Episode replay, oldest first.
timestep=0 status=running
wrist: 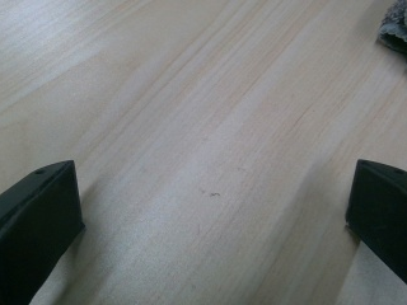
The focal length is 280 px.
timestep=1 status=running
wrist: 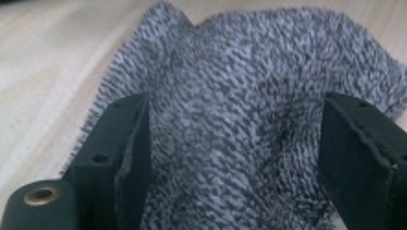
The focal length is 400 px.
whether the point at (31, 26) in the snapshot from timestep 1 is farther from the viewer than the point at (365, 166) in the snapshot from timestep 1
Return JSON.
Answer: {"result": true}
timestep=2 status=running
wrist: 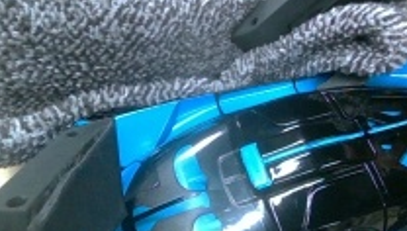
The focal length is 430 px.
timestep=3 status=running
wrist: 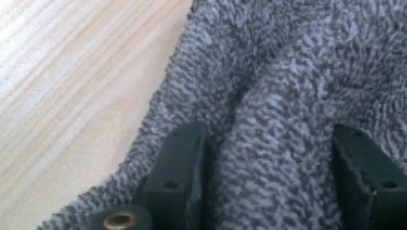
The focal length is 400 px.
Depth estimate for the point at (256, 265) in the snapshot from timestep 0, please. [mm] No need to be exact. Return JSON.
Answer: {"result_mm": 93}
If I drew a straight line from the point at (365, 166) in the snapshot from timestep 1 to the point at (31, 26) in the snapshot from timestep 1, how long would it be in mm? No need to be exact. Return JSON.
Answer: {"result_mm": 150}
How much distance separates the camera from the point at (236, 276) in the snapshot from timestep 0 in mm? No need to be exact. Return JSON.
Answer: {"result_mm": 91}
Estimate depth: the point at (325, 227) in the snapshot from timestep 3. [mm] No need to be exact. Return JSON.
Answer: {"result_mm": 78}
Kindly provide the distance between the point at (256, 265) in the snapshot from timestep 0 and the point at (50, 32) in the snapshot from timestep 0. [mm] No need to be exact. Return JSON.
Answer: {"result_mm": 145}
